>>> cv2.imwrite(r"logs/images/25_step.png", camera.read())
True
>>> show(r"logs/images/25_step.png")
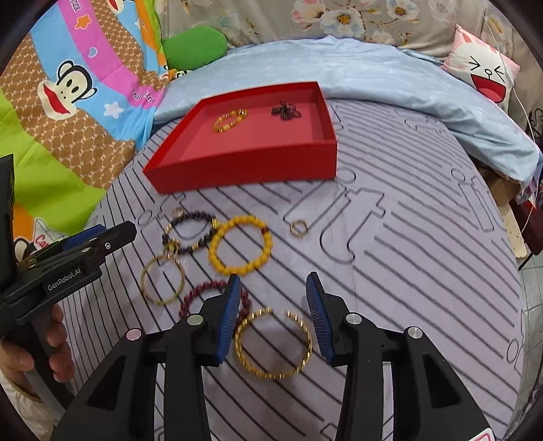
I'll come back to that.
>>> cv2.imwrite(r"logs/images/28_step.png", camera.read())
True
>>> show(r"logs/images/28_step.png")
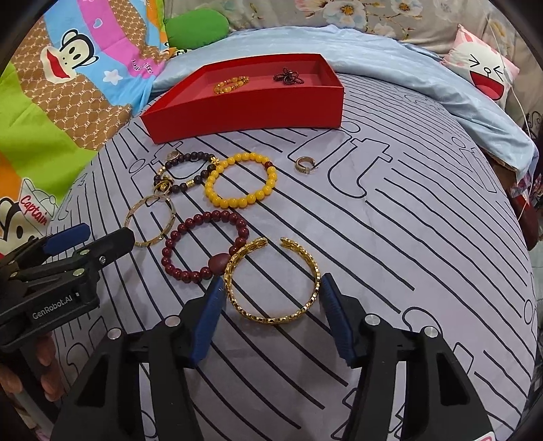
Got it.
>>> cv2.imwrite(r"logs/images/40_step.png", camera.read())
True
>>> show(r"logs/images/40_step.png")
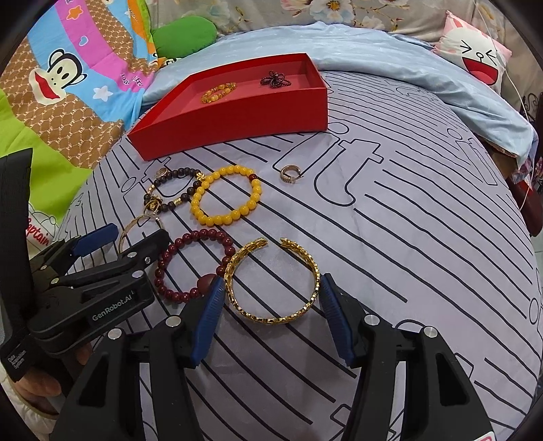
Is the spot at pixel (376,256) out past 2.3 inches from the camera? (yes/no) yes
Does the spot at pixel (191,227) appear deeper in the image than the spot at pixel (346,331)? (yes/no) yes
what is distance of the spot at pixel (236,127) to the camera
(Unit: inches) 7.9 inches
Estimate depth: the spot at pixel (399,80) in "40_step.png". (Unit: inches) 11.5 inches
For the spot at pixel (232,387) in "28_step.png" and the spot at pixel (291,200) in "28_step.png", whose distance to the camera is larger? the spot at pixel (291,200) in "28_step.png"
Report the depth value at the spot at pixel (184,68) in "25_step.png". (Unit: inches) 27.9 inches
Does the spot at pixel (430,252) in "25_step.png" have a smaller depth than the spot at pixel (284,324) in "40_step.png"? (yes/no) no
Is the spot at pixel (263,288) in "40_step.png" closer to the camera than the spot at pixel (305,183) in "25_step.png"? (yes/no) yes
